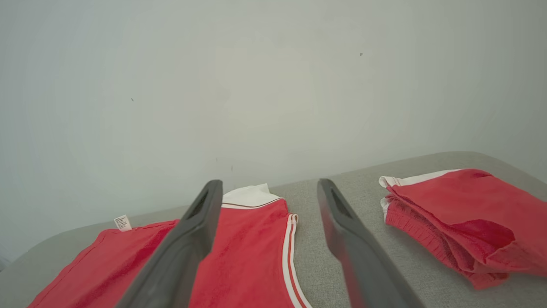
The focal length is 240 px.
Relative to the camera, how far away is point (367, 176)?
0.426 metres

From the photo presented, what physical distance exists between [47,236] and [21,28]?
651mm

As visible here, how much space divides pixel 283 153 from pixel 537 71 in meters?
0.618

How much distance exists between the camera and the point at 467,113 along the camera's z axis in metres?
0.556

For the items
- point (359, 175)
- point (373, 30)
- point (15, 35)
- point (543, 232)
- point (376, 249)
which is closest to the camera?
point (376, 249)

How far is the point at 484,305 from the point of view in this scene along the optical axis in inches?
7.40

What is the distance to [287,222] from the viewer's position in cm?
33.2

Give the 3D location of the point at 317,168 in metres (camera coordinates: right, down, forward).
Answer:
(0.115, 0.038, 0.632)

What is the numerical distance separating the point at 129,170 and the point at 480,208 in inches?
29.77

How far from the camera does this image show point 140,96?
1.957 feet

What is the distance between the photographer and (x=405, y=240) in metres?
0.267

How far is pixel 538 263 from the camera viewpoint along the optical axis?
16.8 centimetres

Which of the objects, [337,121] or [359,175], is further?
[337,121]

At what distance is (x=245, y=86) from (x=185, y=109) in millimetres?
163

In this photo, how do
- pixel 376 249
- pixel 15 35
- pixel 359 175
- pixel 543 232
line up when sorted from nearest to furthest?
pixel 376 249 < pixel 543 232 < pixel 359 175 < pixel 15 35

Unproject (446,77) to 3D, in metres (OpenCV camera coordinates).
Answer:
(0.392, -0.174, 0.531)

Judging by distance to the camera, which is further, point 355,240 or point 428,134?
point 428,134

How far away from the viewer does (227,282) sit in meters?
0.272

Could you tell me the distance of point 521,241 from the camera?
0.167 meters

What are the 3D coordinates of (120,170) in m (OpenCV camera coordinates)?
(-0.433, 0.047, 0.676)

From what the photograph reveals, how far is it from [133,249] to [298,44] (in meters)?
0.503

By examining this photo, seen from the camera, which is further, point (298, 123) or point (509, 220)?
point (298, 123)

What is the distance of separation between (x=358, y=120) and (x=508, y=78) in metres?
0.349
